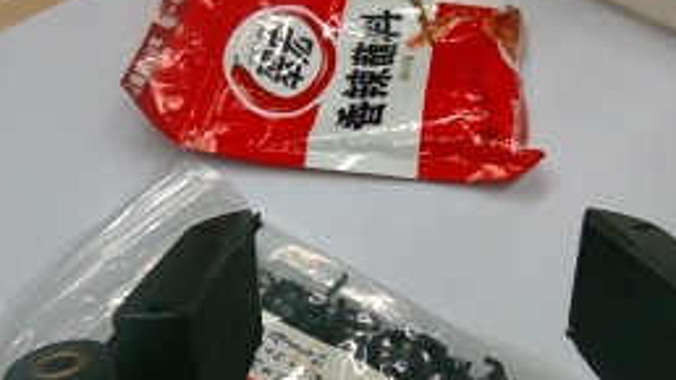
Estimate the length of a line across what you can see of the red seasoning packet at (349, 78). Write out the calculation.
True size: about 20.9 cm
Edges: (144, 42), (525, 110)
Apparent size = sqrt((525 - 144)^2 + (110 - 42)^2) = 387 px
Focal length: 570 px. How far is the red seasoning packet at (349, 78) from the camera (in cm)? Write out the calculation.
Distance from the camera = focal length * true size / apparent size = 570 * 20.9 / 387 = 30.8 cm
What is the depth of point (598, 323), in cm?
10.2
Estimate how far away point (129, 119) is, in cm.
31.5
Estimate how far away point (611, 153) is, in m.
0.31
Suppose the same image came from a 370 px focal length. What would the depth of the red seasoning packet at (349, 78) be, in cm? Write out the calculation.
Distance from the camera = focal length * true size / apparent size = 370 * 20.9 / 387 = 20.0 cm
